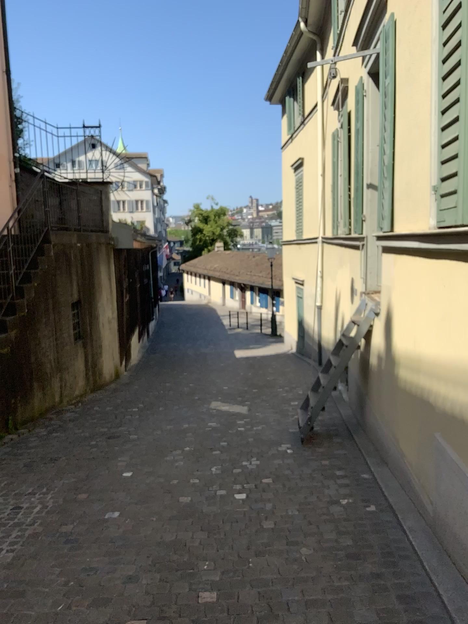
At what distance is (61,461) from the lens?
4996 millimetres

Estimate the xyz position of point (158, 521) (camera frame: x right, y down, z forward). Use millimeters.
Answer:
(-509, 1406, 3488)

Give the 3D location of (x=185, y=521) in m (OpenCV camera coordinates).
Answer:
(-0.33, 1.40, 3.47)

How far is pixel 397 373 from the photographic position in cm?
392

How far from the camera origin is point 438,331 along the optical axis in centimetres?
288

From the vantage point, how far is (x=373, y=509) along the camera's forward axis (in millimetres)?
3506

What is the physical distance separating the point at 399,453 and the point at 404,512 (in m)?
0.52

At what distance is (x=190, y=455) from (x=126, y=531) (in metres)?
1.62

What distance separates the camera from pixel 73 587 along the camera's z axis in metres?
2.73

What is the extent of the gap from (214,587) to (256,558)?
360 mm

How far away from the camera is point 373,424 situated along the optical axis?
15.5ft

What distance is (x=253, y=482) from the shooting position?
13.6ft

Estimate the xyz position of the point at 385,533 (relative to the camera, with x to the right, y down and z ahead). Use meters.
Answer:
(0.90, 1.34, 3.15)

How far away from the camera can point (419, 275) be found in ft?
10.8

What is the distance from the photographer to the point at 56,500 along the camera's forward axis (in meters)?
3.98
